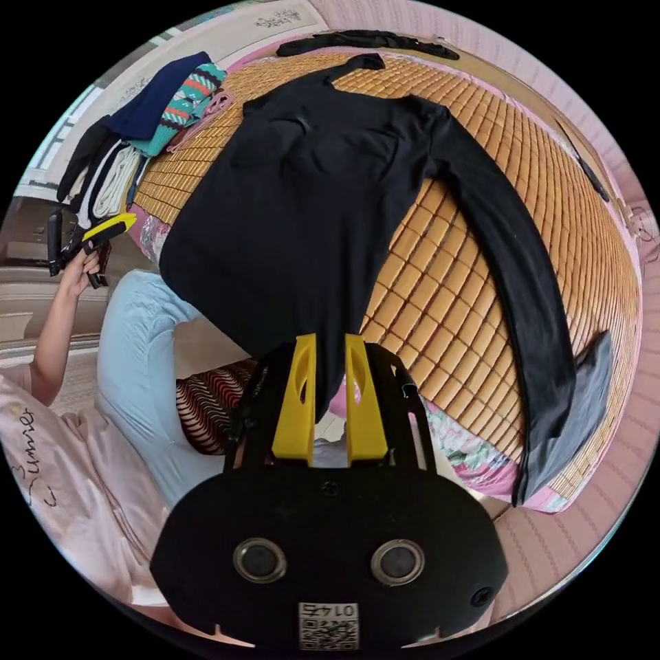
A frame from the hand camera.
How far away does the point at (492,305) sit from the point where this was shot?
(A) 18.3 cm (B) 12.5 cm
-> (A) 18.3 cm
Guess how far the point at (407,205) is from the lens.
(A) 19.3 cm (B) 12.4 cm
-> (A) 19.3 cm
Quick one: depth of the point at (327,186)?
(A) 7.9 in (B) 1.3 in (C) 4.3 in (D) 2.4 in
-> (A) 7.9 in
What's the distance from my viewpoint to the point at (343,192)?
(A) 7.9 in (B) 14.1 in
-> (A) 7.9 in
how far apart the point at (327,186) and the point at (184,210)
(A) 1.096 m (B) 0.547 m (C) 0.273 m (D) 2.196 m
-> (C) 0.273 m
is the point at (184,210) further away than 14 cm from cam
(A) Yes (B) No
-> (A) Yes
